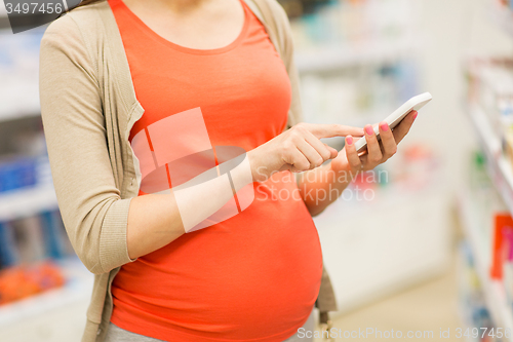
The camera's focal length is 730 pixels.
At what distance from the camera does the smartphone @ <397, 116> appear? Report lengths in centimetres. The depth is 97.0cm.
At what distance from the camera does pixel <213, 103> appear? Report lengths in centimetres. The depth is 102.5cm.
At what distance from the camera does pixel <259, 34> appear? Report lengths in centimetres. The depth is 111.9cm.
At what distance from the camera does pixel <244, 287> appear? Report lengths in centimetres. The depth is 103.1cm.
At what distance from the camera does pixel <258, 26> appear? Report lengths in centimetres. The depth is 112.5cm.
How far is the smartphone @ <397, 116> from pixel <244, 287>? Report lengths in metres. The distance is about 0.317m.
